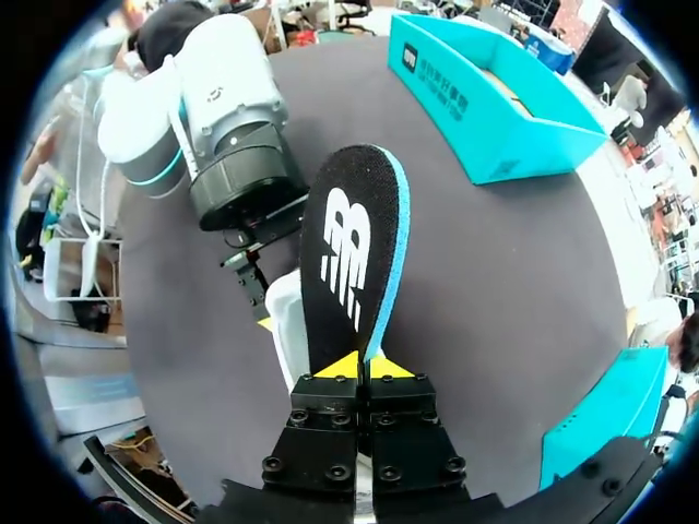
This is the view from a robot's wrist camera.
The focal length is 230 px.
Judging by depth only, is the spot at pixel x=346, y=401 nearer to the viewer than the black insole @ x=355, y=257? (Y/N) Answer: Y
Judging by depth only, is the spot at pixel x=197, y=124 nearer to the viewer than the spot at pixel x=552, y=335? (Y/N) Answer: Y
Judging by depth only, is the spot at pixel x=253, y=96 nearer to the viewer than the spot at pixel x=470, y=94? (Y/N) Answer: Y
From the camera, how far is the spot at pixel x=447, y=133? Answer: 0.295 metres
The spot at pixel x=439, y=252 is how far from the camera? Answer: 0.266 metres
